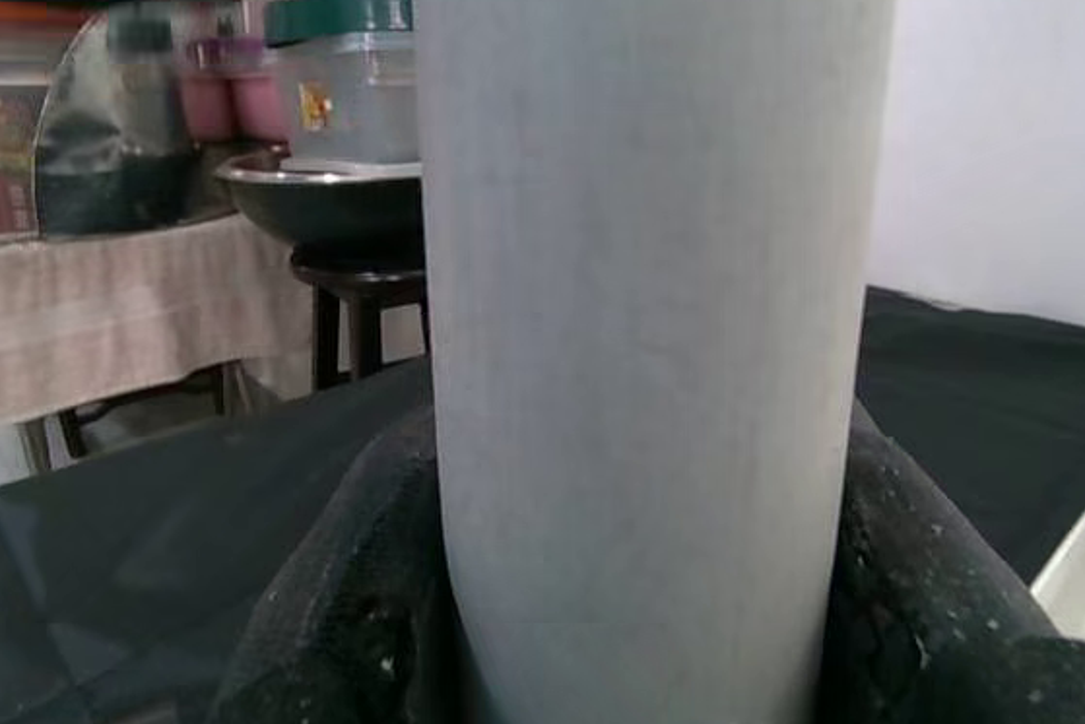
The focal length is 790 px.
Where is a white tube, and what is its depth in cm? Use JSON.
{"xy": [653, 53], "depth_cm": 4.9}
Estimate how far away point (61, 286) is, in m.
0.661
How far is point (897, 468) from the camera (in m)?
0.068
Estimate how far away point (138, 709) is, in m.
0.240
